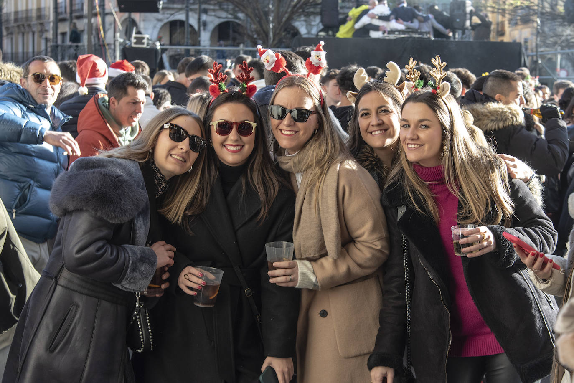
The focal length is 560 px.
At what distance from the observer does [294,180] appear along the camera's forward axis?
116 inches

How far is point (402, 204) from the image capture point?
2.69 meters

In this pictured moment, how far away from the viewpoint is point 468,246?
7.89ft

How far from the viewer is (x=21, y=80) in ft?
15.7

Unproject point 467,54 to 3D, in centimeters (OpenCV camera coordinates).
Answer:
(440, -335, 1363)

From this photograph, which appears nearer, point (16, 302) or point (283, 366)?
point (283, 366)

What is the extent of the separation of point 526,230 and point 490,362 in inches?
25.5

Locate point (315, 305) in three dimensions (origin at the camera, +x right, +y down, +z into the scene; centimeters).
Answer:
(14, 57, 280)

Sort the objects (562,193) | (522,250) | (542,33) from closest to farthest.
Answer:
(522,250)
(562,193)
(542,33)

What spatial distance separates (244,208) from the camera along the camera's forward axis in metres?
2.81

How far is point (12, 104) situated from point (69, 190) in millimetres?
2450

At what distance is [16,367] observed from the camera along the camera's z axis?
268cm

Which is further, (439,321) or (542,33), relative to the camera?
(542,33)

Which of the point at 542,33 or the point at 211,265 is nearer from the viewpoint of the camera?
the point at 211,265

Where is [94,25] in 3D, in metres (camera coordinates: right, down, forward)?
(-13.30, -11.47, 38.56)

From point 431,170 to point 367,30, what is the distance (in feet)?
49.4

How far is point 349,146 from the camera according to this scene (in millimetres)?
3279

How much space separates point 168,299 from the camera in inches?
111

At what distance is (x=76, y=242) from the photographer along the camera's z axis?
2.40 m

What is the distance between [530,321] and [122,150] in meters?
2.07

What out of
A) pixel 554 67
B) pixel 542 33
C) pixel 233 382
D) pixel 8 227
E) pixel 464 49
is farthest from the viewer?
pixel 542 33

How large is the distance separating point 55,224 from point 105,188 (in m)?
2.44

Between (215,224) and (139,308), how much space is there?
1.75 ft
